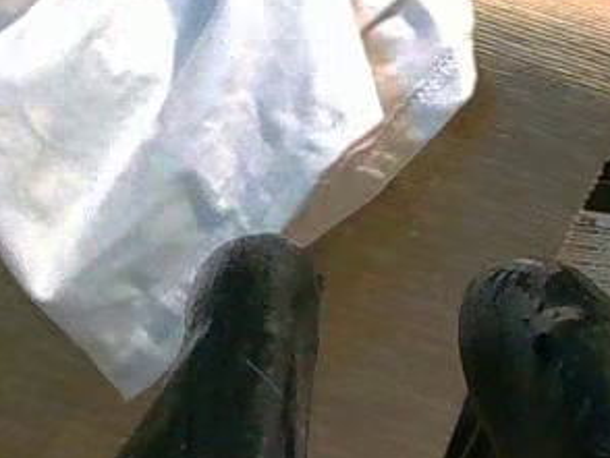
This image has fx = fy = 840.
Prompt: Please determine how far apart pixel (x=117, y=206) and pixel (x=191, y=438) are.
[A] 0.412 m [B] 0.190 m
Response: [B]

Prompt: I want to know how far pixel (x=191, y=438) is from the camera.
[A] 0.136 m [B] 0.066 m
Response: [B]

Prompt: Out of pixel (x=270, y=396) and pixel (x=397, y=141), which one is the farther away?
[A] pixel (x=397, y=141) [B] pixel (x=270, y=396)
Response: [A]

Prompt: What distance separates pixel (x=430, y=71) from the camera?
[A] 0.247 m [B] 0.090 m [C] 0.408 m [D] 0.149 m
Response: [A]

Prompt: How long would a straight line from pixel (x=301, y=96) to pixel (x=397, y=141) be?
[A] 0.036 m [B] 0.018 m [C] 0.005 m [D] 0.009 m
Response: [A]

